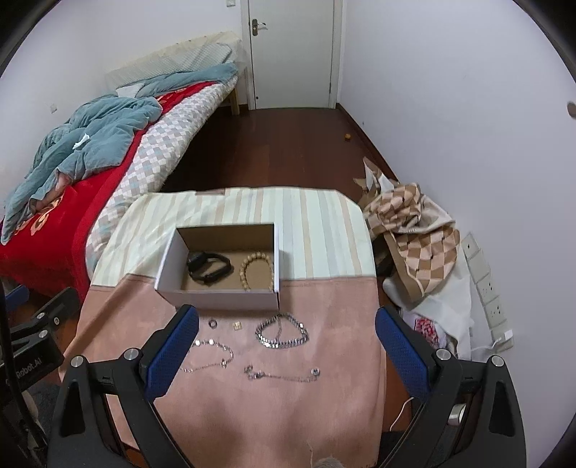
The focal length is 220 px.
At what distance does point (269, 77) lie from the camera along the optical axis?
1746 mm

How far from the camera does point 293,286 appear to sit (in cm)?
35.7

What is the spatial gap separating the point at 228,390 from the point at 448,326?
2.057 feet

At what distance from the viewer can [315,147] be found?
1.486m

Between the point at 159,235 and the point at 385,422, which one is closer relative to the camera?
the point at 159,235

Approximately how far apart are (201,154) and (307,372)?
1607mm

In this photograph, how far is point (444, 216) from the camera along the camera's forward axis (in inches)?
25.64

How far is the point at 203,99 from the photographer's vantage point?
1.024 m

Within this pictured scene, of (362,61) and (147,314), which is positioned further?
(362,61)

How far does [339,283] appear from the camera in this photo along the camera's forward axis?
1.174 ft

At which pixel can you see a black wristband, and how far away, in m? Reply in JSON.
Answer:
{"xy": [207, 268], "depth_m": 0.375}

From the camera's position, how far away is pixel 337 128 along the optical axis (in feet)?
5.602

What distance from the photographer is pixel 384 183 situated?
87.3cm

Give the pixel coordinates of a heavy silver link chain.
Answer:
(283, 335)

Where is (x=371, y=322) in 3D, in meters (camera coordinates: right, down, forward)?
(0.133, 0.122, 0.316)

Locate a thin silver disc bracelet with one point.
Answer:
[212,355]

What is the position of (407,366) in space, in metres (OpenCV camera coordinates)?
(0.048, 0.049, 0.069)

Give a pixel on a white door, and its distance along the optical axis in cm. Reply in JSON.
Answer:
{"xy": [292, 54], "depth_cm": 154.5}

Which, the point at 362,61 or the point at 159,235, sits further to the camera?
the point at 362,61

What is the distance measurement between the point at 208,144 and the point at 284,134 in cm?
61.3

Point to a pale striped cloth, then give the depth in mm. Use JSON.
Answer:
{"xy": [317, 223], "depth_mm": 436}

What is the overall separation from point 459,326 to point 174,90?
218.1 centimetres

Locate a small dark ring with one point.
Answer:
(213, 324)
